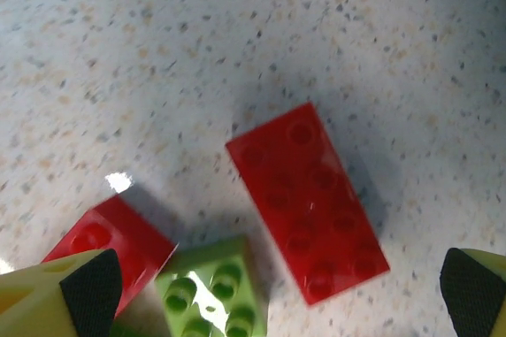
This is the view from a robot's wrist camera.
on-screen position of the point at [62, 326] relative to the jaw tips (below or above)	below
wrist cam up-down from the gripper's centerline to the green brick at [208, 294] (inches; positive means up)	-1
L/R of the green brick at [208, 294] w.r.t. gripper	left
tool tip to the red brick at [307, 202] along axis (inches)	1
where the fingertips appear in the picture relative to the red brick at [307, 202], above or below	below
